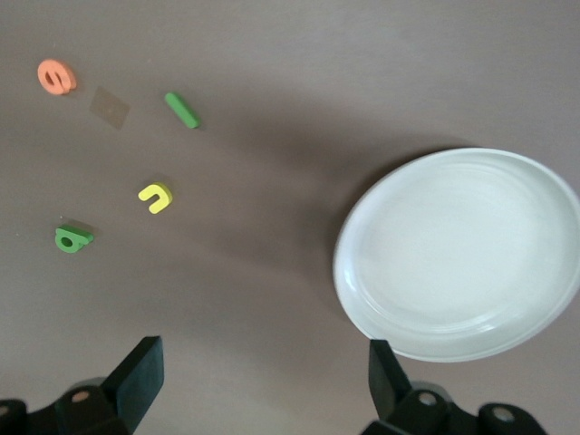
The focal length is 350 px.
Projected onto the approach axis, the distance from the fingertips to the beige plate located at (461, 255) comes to 138 mm.
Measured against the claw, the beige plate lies right.
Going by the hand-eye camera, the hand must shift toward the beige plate up.
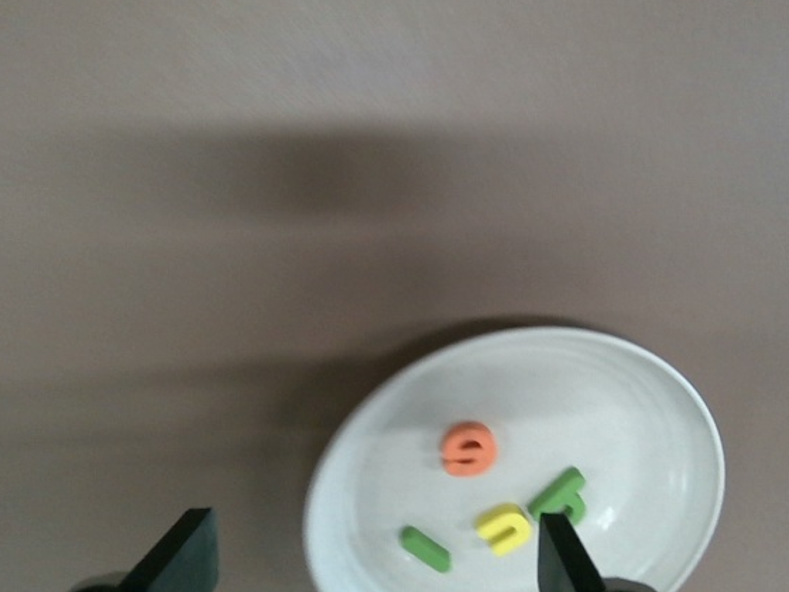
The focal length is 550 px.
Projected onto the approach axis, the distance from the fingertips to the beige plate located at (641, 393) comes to 90 mm.
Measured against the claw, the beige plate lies right.
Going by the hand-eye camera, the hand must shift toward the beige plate up.
